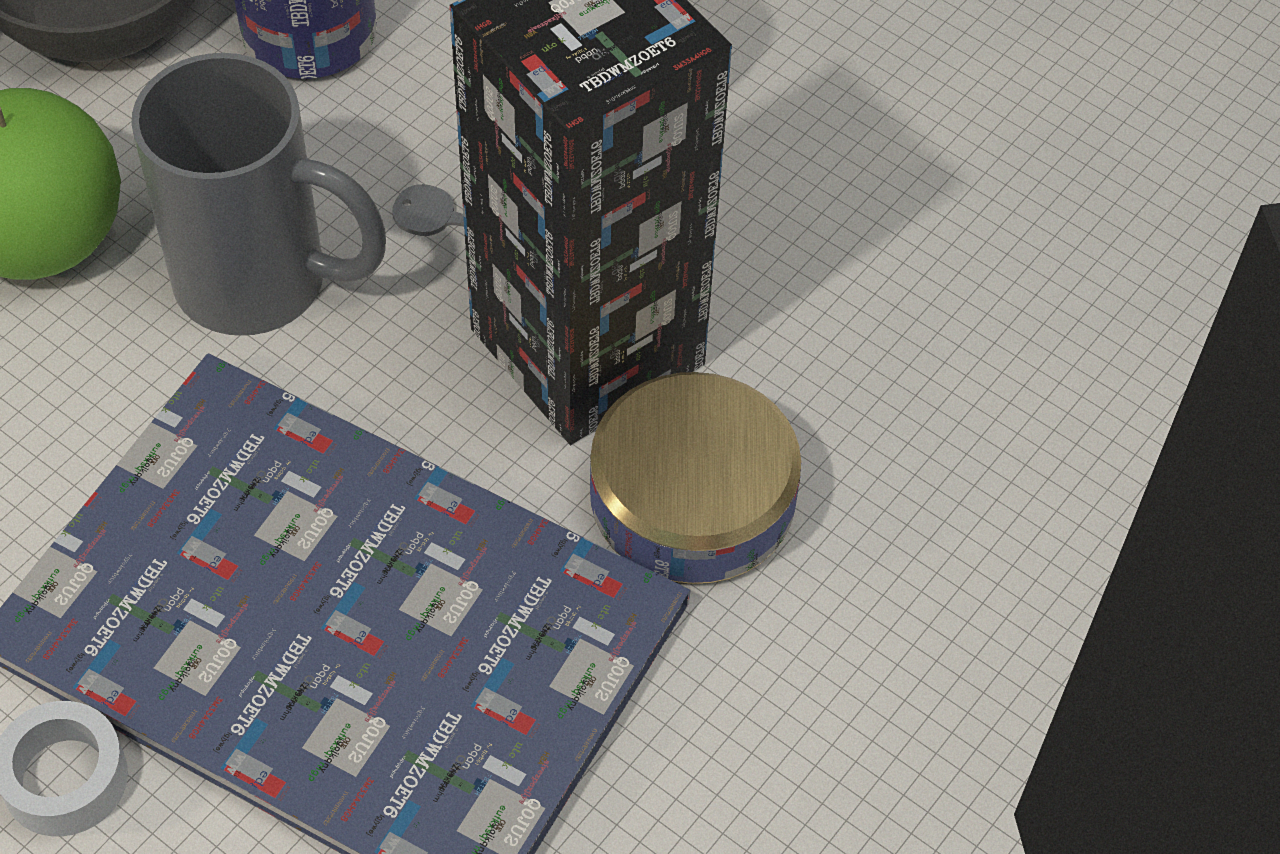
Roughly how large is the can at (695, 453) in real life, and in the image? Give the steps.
Actual size ≈ 8.8 cm
Endpoints: (695, 372), (695, 583)
Apparent size = 583 − 372 = 211 px
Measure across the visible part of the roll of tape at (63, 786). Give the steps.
Actual size ≈ 5.0 cm
Endpoints: (63, 835), (64, 701)
Apparent size = √((64 − 63)² + (835 − 701)²) = 134 px
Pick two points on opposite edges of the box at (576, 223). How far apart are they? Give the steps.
Actual size ≈ 10.3 cm
Endpoints: (464, 223), (716, 223)
Apparent size = 716 − 464 = 252 px
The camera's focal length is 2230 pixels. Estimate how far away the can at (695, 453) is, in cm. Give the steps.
Distance from the camera = focal length × actual size / apparent size = 2230 × 8.8 / 211 = 93.0 cm
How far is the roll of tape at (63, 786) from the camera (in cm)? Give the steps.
Distance from the camera = focal length × actual size / apparent size = 2230 × 5.0 / 134 = 83.2 cm
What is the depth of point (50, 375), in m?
0.95
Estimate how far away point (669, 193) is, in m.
0.84
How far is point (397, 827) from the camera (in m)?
0.83
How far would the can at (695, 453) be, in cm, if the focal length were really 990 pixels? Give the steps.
Distance from the camera = focal length × actual size / apparent size = 990 × 8.8 / 211 = 41.3 cm
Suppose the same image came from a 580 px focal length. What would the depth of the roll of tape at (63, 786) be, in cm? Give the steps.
Distance from the camera = focal length × actual size / apparent size = 580 × 5.0 / 134 = 21.6 cm
